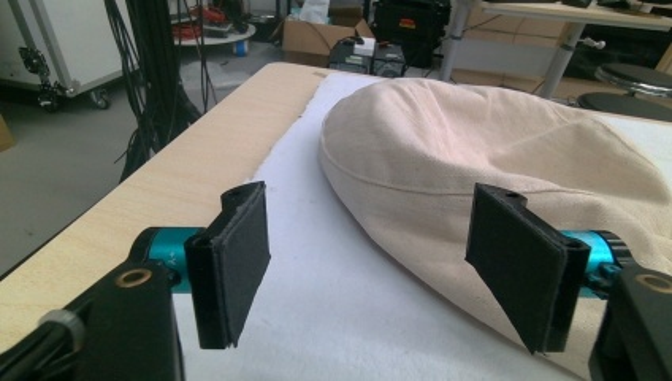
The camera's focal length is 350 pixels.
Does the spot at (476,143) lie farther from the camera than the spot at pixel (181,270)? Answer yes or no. Yes.
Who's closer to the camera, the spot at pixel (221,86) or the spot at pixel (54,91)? The spot at pixel (54,91), it seems.
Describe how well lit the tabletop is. The tabletop is brightly and fairly evenly lit.
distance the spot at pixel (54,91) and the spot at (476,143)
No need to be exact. 193 centimetres or so.
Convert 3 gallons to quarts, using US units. 12 quarts
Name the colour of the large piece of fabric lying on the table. The fabric is a pale beige or cream colour.
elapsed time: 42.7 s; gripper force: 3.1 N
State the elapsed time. 42.7 s
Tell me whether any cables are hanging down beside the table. Yes, black cables are.
